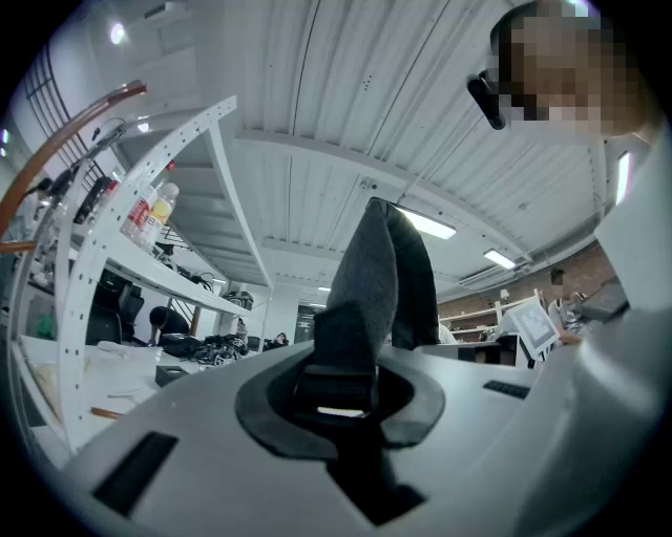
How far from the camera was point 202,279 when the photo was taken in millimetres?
849

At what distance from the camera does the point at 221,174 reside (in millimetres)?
472

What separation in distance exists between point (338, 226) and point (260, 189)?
1230 mm

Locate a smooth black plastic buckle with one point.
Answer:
[336, 383]

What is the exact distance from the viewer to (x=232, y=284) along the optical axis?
1.888 metres

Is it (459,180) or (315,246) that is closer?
(459,180)

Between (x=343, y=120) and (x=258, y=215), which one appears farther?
(x=258, y=215)

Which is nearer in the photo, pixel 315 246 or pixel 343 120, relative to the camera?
pixel 343 120

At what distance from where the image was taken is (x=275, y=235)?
2806 mm

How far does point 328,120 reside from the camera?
1050mm

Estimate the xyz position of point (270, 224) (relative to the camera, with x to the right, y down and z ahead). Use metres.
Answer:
(-1.089, -0.716, 2.521)

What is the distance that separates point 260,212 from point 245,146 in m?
1.202

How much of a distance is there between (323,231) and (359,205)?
2.699 ft

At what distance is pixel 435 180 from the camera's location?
1.483 metres

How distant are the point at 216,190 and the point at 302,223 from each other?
192.8cm

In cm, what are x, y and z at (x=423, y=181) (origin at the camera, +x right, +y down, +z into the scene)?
(95.8, -92.8, 147.3)

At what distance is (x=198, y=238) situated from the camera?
95.1 centimetres

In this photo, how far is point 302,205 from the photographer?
2054 millimetres
